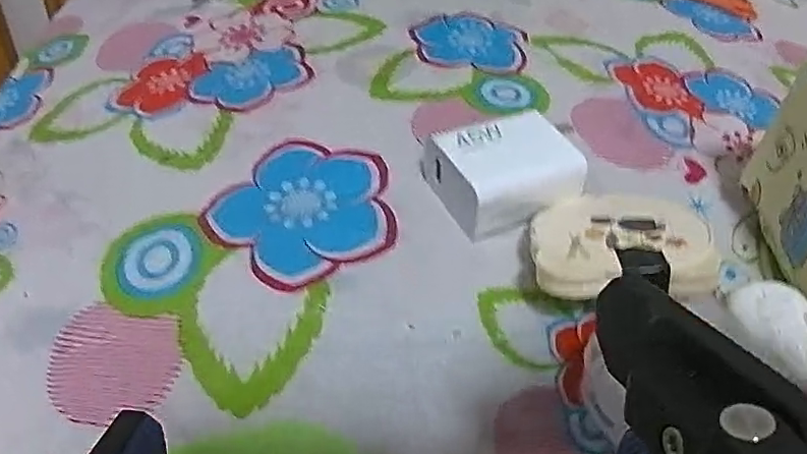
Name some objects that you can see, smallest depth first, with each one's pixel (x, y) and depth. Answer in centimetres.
- beige cartoon case: [574, 243]; 22.5 cm
- white power adapter: [493, 176]; 24.7 cm

